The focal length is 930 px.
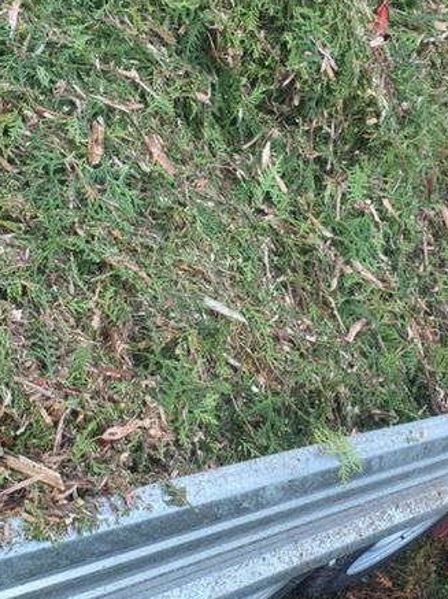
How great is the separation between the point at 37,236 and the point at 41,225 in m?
0.03

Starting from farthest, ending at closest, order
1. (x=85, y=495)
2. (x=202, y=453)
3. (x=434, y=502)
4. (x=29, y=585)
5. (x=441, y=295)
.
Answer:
(x=441, y=295) → (x=434, y=502) → (x=202, y=453) → (x=85, y=495) → (x=29, y=585)

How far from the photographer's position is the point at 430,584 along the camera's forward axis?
3900mm

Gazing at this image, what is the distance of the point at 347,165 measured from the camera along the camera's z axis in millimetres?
3097

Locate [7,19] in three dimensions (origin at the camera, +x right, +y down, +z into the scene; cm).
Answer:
(-53, -69, 238)

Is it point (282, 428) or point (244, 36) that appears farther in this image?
point (244, 36)

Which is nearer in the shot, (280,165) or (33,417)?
(33,417)

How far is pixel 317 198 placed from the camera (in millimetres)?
2966

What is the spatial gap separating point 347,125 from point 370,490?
51.3 inches

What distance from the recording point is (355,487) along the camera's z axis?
2.28 meters

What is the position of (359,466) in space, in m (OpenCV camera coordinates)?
(0.33, 0.41, 2.23)

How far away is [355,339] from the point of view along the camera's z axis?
273 centimetres

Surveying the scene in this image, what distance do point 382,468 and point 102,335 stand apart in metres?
0.79

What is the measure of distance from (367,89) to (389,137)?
0.59 ft

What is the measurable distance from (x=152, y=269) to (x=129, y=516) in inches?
29.5

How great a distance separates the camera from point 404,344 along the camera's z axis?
2.83 metres

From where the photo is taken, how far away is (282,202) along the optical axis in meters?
2.85

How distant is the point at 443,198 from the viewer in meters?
3.33

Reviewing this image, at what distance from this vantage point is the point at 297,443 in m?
2.41

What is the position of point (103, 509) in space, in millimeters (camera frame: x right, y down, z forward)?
(-222, 392, 1772)

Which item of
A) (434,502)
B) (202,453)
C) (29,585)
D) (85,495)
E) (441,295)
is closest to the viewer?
(29,585)

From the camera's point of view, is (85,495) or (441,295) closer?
(85,495)

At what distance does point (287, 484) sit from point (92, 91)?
115cm
